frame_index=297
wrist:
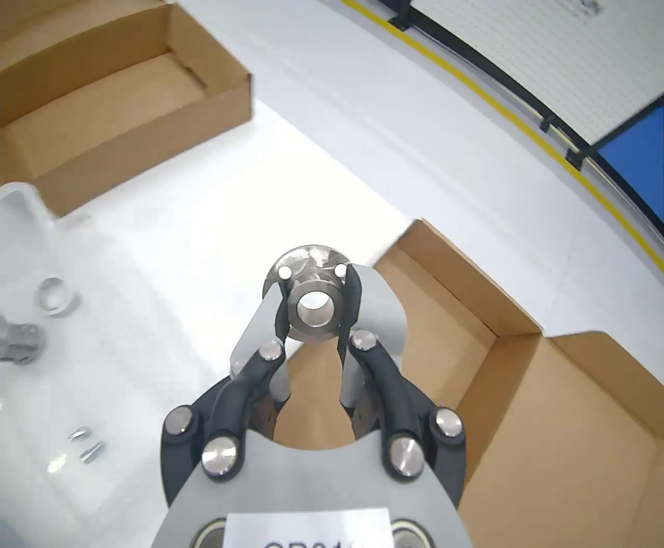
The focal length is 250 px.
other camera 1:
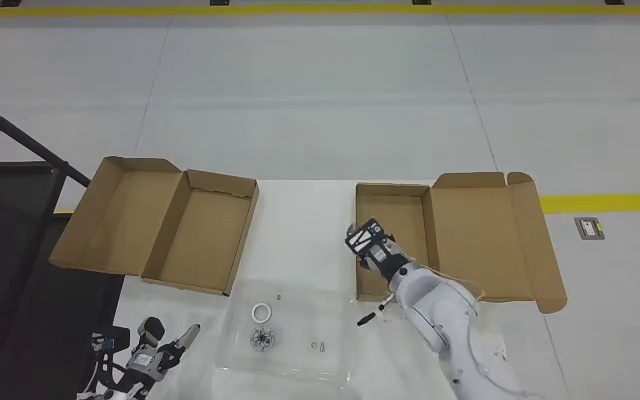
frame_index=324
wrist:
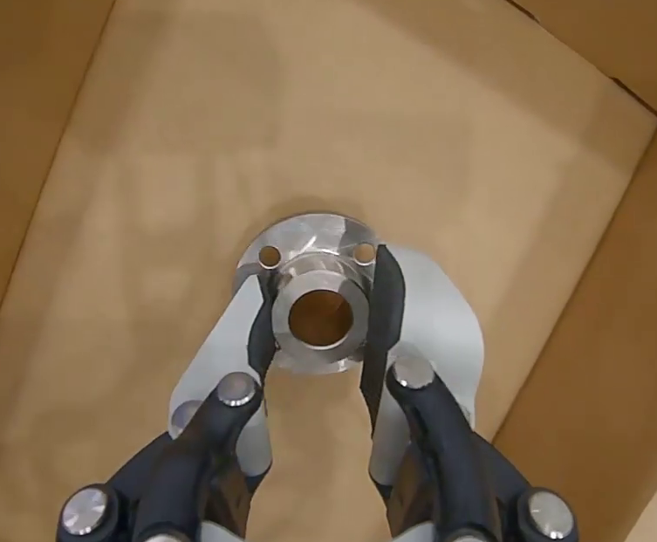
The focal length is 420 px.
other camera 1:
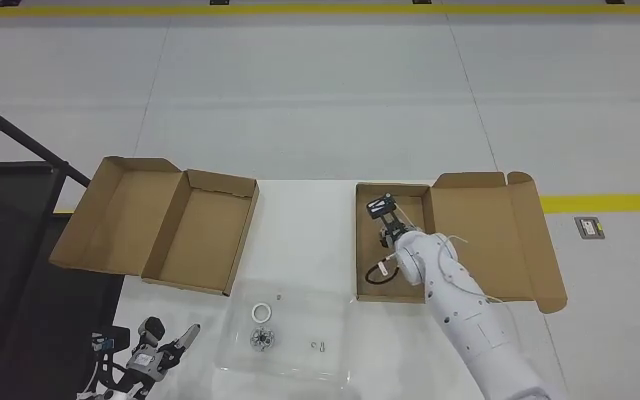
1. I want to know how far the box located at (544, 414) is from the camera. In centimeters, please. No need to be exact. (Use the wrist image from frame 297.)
25
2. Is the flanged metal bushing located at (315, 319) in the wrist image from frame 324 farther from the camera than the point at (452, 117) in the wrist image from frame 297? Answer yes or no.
no
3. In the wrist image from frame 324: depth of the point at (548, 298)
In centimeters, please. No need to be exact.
17
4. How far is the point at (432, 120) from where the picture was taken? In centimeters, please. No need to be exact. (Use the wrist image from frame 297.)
121
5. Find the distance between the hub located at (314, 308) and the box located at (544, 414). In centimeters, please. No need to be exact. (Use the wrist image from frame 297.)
30
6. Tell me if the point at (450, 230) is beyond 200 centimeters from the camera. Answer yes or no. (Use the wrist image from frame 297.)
no
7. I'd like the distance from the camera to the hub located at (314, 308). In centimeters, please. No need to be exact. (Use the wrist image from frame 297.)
12
